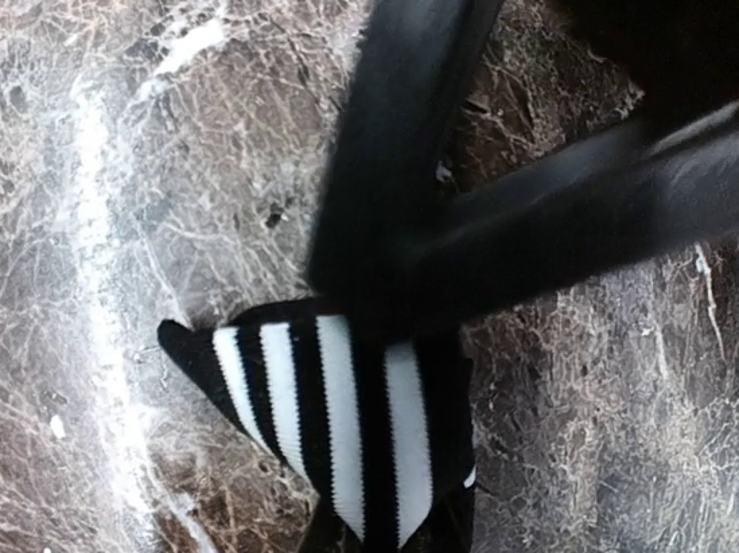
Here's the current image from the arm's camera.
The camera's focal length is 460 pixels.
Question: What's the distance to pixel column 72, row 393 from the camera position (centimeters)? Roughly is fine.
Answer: 8 cm

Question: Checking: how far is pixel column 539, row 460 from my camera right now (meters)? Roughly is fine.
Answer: 0.11 m

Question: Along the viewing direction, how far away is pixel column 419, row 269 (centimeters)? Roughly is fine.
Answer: 5 cm

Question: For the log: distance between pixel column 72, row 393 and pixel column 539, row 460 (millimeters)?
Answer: 115 mm

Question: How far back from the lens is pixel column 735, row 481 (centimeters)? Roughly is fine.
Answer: 14 cm

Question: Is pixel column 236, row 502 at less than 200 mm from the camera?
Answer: Yes

